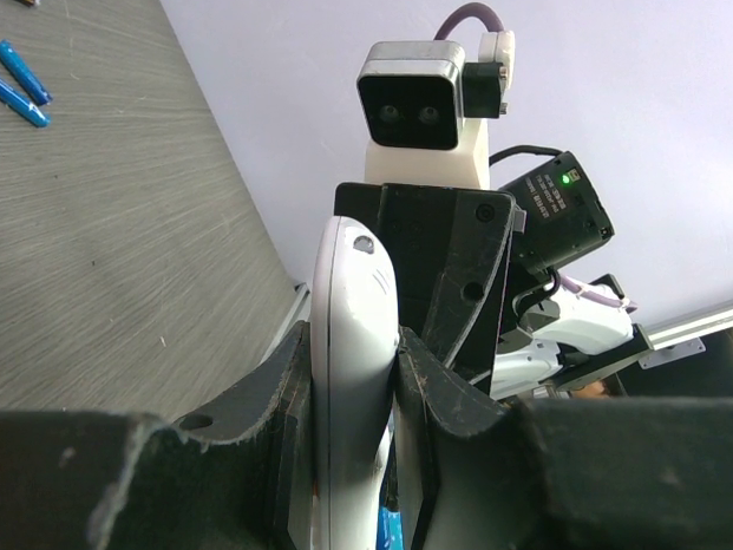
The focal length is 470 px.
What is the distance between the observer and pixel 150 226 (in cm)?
41.1

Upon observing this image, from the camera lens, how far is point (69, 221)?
12.55 inches

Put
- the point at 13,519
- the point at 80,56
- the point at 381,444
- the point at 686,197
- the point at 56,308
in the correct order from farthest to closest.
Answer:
the point at 686,197 → the point at 80,56 → the point at 56,308 → the point at 381,444 → the point at 13,519

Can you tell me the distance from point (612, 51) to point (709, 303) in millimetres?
436

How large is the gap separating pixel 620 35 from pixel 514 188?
533mm

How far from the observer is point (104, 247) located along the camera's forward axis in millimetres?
345

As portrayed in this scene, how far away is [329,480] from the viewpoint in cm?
10.7

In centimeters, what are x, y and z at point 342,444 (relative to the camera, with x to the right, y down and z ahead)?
(-0.5, 3.8, 10.4)

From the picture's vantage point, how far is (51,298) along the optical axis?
282mm

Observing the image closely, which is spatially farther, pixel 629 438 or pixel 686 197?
pixel 686 197

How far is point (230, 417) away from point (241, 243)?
538mm

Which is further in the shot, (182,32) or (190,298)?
(182,32)

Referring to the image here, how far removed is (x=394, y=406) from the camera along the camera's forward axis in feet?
0.407

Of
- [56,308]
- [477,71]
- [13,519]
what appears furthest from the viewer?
[56,308]

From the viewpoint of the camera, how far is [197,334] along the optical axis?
1.387 ft

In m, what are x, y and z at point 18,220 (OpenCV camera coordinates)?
(-0.212, -0.033, 0.279)

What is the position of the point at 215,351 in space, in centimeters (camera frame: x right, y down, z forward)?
(-14.4, 7.3, 44.2)

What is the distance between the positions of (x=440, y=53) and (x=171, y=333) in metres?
0.311

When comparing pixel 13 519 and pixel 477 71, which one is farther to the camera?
pixel 477 71

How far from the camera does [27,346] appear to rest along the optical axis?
25.5 cm

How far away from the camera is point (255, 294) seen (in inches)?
22.85

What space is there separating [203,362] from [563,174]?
0.330 metres

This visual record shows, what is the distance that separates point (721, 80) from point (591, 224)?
597 mm
